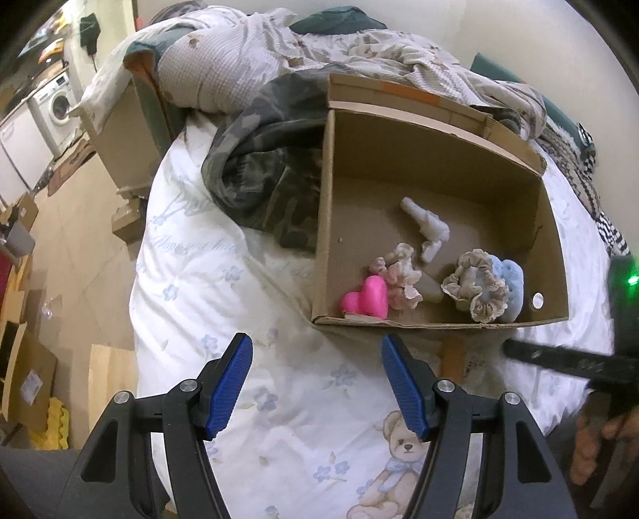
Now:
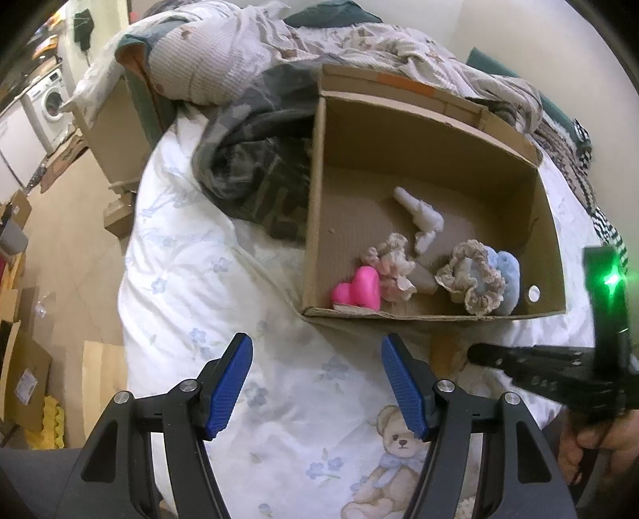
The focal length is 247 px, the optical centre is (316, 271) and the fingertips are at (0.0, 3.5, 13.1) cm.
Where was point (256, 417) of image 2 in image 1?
[265, 422]
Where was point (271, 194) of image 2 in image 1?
[281, 204]
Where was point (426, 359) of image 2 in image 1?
[432, 366]
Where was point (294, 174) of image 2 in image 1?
[304, 184]
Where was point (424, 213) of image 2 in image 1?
[431, 223]
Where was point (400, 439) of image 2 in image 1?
[405, 444]
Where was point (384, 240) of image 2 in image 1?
[392, 250]
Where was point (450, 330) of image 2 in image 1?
[456, 338]
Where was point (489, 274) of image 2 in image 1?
[493, 282]
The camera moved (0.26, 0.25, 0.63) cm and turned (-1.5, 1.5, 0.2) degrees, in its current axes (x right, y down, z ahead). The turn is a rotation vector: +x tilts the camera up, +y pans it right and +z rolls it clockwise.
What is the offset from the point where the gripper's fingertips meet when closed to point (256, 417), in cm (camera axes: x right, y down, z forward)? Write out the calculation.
Match in image 1: (265, 422)
Lens distortion: too large to triangulate
Estimated depth ≈ 17.7 cm
Right of the camera ≈ -5.1 cm
Down from the camera ≈ 12.3 cm
From the fingertips = (right, down, depth) − fingertips = (-5.1, 12.3, 17.7) − (0.0, 3.5, 13.1) = (-5.1, 8.8, 4.6) cm
Between the fingers? no
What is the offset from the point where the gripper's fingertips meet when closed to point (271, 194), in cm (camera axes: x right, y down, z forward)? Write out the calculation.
Match in image 1: (281, 204)
Lens distortion: small
Corrected for the turn = (281, 204) rotated by (1.5, -1.5, -0.2) degrees = (274, 197)
Parallax in x = 274 − 271 = 3 px, too small to triangulate
Estimated depth ≈ 24.7 cm
Right of the camera ≈ -4.7 cm
Down from the camera ≈ -8.1 cm
From the fingertips = (right, down, depth) − fingertips = (-4.7, -8.1, 24.7) − (0.0, 3.5, 13.1) = (-4.7, -11.6, 11.6) cm
Between the fingers? no
